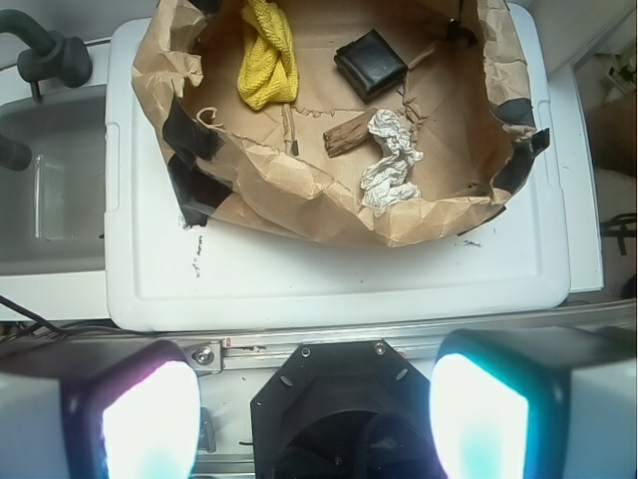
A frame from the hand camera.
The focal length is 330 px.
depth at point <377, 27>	31.0 cm
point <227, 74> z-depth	31.1 cm
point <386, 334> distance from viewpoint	31.4 cm
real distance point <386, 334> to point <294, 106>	23.6 cm
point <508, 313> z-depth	31.7 cm
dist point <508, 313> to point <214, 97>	35.7 cm
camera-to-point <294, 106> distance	31.2 cm
